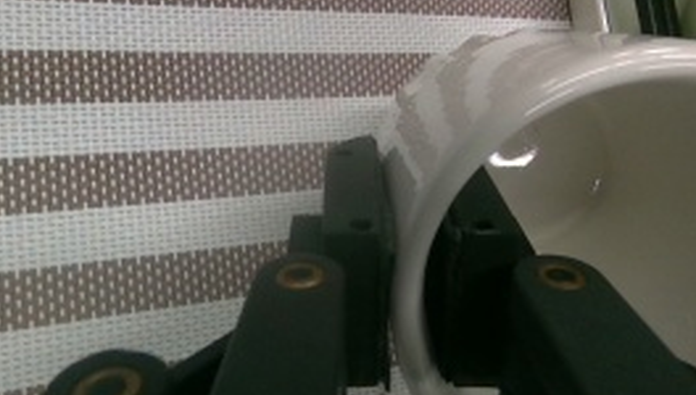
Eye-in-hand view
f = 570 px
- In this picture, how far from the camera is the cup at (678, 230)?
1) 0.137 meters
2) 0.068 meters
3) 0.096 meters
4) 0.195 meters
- 1) 0.137 meters
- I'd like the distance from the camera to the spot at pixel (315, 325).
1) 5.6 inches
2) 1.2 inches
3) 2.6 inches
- 3) 2.6 inches
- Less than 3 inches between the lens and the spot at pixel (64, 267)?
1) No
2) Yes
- 1) No
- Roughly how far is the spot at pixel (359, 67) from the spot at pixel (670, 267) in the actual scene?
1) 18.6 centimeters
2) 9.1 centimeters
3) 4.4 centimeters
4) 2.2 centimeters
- 2) 9.1 centimeters
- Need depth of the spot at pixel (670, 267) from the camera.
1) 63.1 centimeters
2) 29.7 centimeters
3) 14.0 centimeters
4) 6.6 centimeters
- 3) 14.0 centimeters
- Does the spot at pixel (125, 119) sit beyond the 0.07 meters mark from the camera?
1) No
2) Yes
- 2) Yes
